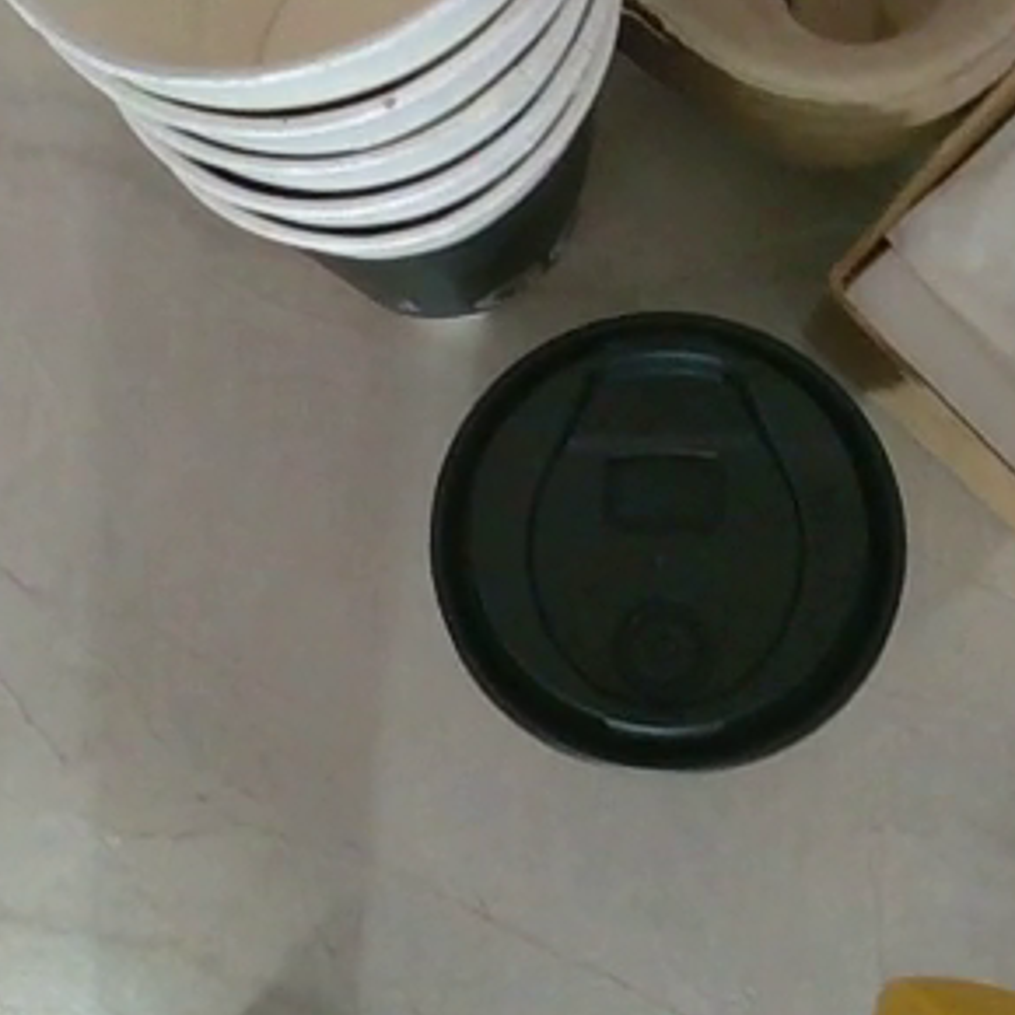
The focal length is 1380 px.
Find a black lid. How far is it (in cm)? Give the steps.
Position in the image: (670, 540)
Endpoints: (435, 542), (904, 542)
Apparent size = 904 - 435 = 469 px
Real size ≈ 8.7 cm
Depth = focal length · real size / apparent size = 1380 · 8.7 / 469 = 25.6 cm
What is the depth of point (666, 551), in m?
0.250
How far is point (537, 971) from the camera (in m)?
0.326
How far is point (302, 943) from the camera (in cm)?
33.8
